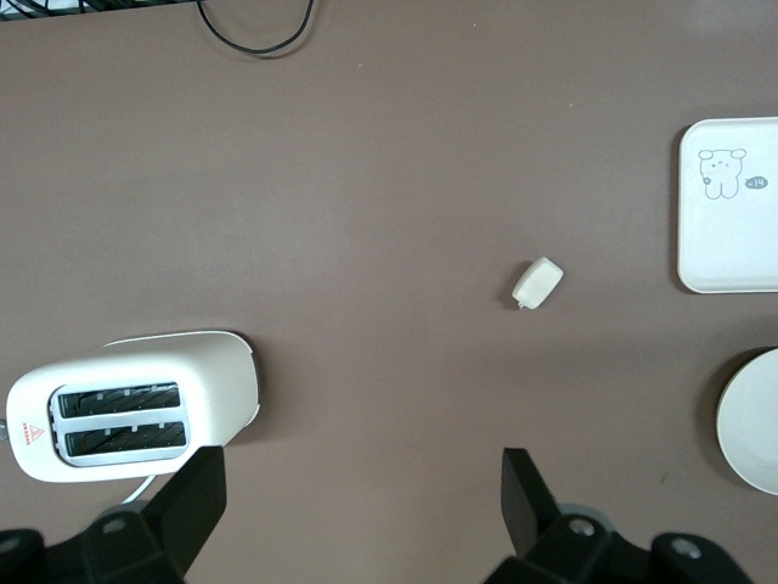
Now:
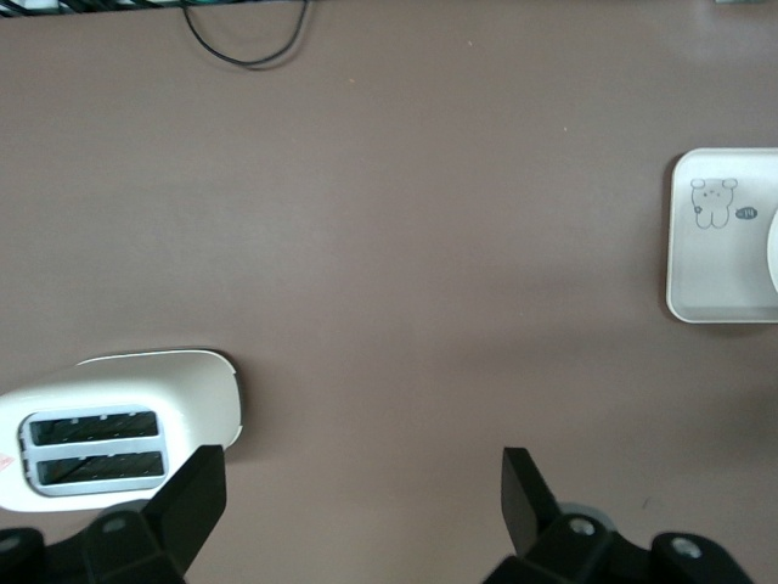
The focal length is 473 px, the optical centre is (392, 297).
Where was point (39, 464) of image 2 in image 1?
[67, 435]
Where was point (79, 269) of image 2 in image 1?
[101, 255]
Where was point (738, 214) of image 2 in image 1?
[748, 184]
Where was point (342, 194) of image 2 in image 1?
[352, 175]
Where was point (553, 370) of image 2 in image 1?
[566, 344]
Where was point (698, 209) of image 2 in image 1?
[707, 180]
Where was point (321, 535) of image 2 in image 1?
[339, 513]
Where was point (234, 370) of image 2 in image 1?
[251, 350]
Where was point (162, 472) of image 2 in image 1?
[184, 442]
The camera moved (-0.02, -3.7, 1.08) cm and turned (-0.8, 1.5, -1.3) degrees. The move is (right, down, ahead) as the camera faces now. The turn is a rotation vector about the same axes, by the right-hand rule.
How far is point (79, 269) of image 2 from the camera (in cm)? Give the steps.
Match in image 1: (101, 255)
Lens distortion: small
With the camera's turn undone = (101, 255) rotated by (0.8, -1.5, 1.3) degrees = (84, 241)
Shift in y = 241 - 269 = -28 px
Pixels from centre = 241 - 297 = -56 px
Depth = (focal length × move down - pixels from centre × move ahead) / shift = (473 × (-3.7) - (-56) × 1.08) / (-28) = (-1750.1 - (-60.48)) / (-28) = -1689.62 / (-28) = 60.3 cm
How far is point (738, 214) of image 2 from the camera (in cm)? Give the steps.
Match in image 1: (748, 184)
Lens distortion: small
With the camera's turn undone = (748, 184) rotated by (0.8, -1.5, 1.3) degrees = (733, 187)
Shift in y = 187 - 214 = -27 px
Pixels from centre = 187 - 297 = -110 px
Depth = (focal length × move down - pixels from centre × move ahead) / shift = (473 × (-3.7) - (-110) × 1.08) / (-27) = (-1750.1 - (-118.8)) / (-27) = -1631.3 / (-27) = 60.4 cm
